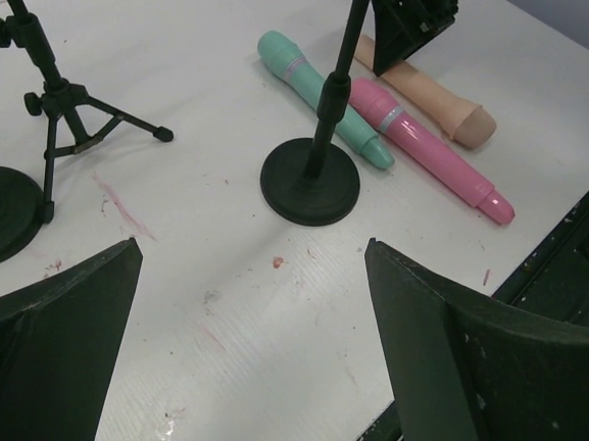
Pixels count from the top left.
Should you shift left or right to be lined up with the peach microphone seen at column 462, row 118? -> Right.
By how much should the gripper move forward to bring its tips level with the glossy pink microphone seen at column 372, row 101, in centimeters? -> 30.8cm.
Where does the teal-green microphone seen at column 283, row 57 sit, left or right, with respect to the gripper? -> Right.
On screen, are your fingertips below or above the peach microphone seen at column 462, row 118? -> Below.
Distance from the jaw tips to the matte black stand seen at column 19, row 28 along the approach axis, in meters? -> 0.213m.
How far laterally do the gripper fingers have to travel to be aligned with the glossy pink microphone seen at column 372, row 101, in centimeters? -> Right 12.7cm.
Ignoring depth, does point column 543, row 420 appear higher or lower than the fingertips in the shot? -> Lower.
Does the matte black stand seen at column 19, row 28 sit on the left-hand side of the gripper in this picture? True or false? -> True.
